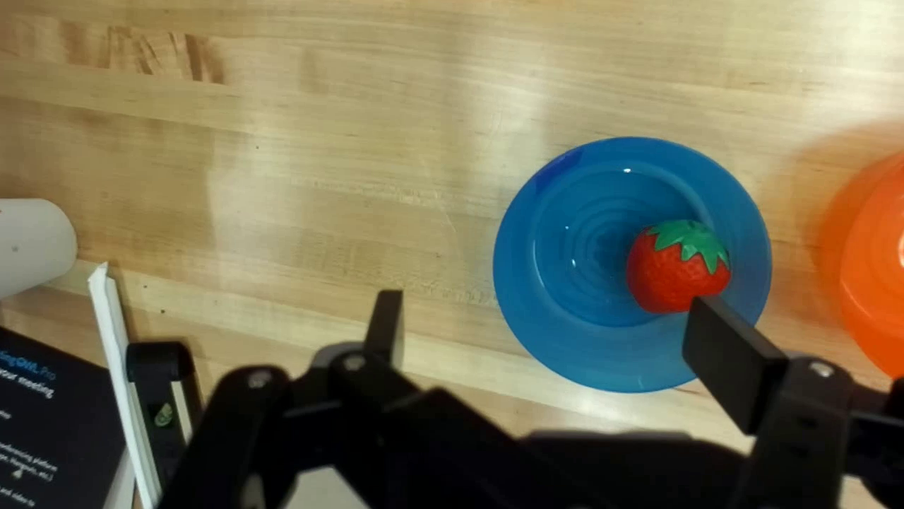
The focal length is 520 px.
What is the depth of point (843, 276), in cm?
24.7
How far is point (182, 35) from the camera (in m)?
0.31
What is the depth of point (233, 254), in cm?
33.2
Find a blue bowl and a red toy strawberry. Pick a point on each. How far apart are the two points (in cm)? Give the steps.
Blue bowl: pixel (623, 184), depth ≈ 26.8 cm
Red toy strawberry: pixel (679, 271), depth ≈ 23.2 cm
Offset in the image plane ≈ 4.6 cm
Depth offset = 26.8 - 23.2 = 3.6 cm
Distance = √(offset in the image plane² + depth offset²) = √(4.6² + 3.6²) = 5.8 cm
